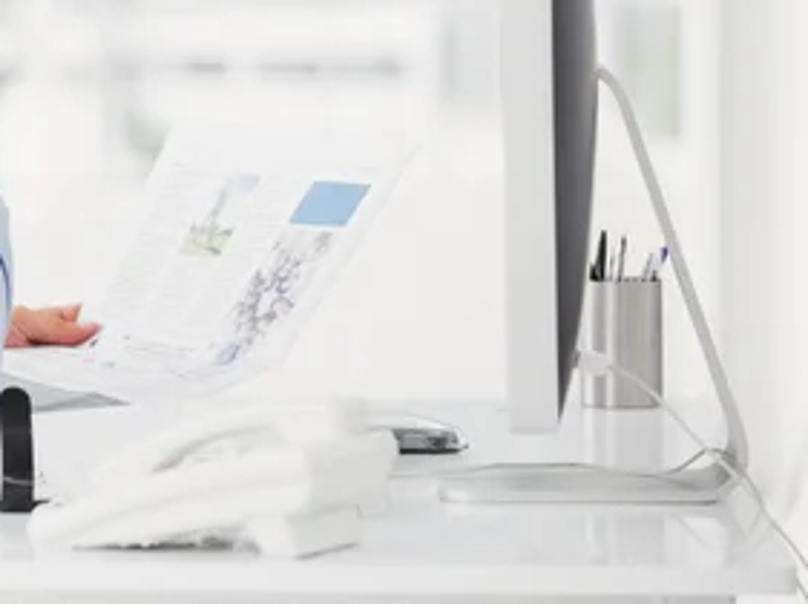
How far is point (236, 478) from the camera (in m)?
3.77
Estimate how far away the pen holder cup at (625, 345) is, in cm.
453.5
